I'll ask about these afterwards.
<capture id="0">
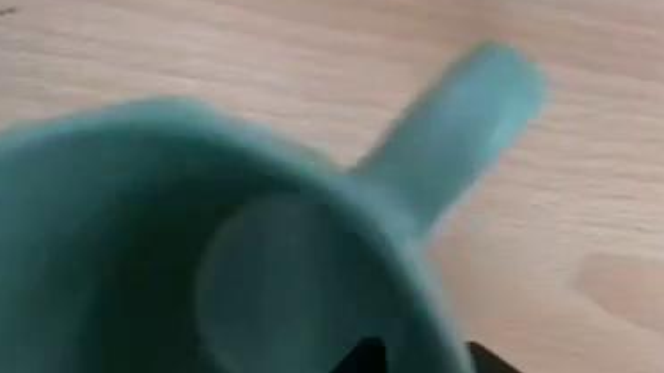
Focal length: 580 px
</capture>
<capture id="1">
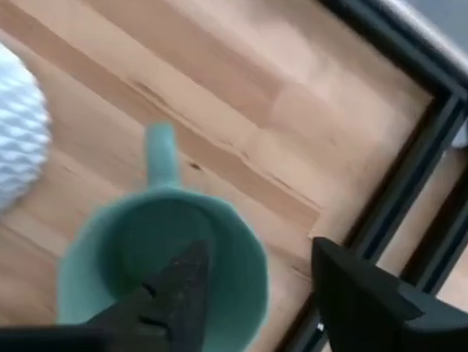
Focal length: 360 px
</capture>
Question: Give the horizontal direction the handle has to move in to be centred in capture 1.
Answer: Right

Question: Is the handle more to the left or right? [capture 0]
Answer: Right

